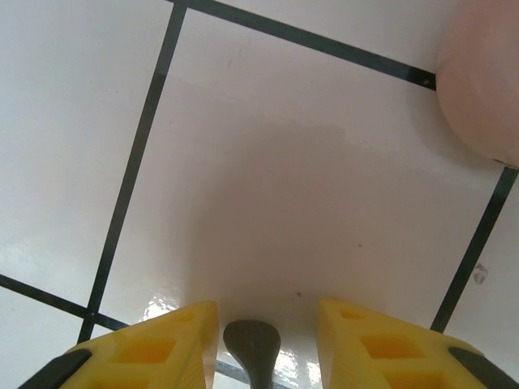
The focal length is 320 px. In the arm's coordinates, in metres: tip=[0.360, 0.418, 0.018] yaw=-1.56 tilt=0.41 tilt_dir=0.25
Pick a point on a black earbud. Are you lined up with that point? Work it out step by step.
Black earbud: pixel (251, 347)
Where the gripper would land: (267, 312)
Gap right in the picture ≈ -0.003 m
Gap up in the picture ≈ -0.007 m
Picture right, in the arm's axes = (cos(yaw), sin(yaw)) = (cos(-1.56), sin(-1.56)) = (0.011, -1.000)
Picture up, in the arm's axes = (-sin(yaw), cos(yaw)) = (1.000, 0.011)
Move = gap right × picture right + gap up × picture up = -0.003 × (0.011, -1.000) + (-0.007) × (1.000, 0.011) = (-0.007, 0.003) m
New position = tip + move = (0.360, 0.418) + (-0.007, 0.003) = (0.353, 0.421) m
Distance to move = √((-0.007)² + 0.003²) = 0.008 m
Lined up (within 0.02 m)? 0.008 < 0.02, so yes
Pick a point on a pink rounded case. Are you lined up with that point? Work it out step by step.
Pink rounded case: pixel (486, 81)
Where the gripper would land: (267, 312)
Gap right in the picture ≈ 0.050 m
Gap up in the picture ≈ 0.060 m
Picture right, in the arm's axes = (cos(yaw), sin(yaw)) = (cos(-1.56), sin(-1.56)) = (0.011, -1.000)
Picture up, in the arm's axes = (-sin(yaw), cos(yaw)) = (1.000, 0.011)
Move = gap right × picture right + gap up × picture up = 0.050 × (0.011, -1.000) + 0.060 × (1.000, 0.011) = (0.061, -0.049) m
New position = tip + move = (0.360, 0.418) + (0.061, -0.049) = (0.421, 0.369) m
Distance to move = √(0.061² + (-0.049)²) = 0.078 m
Lined up (within 0.02 m)? 0.078 ≥ 0.02, so no
